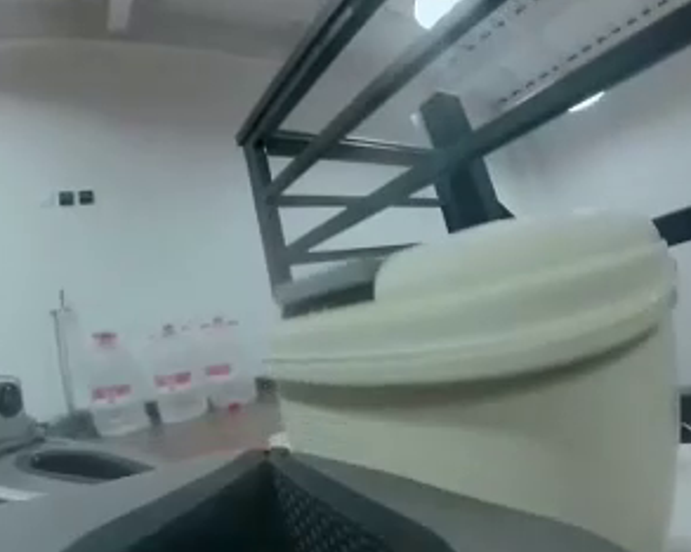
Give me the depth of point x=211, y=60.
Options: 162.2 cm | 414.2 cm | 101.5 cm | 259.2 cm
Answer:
259.2 cm
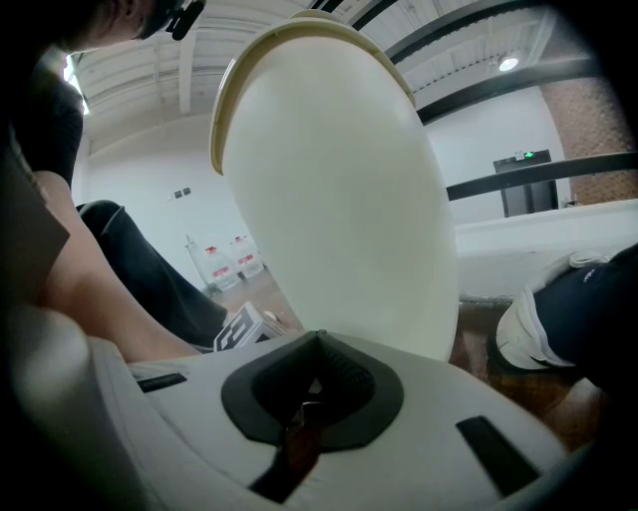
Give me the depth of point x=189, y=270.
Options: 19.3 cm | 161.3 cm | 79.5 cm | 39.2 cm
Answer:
161.3 cm
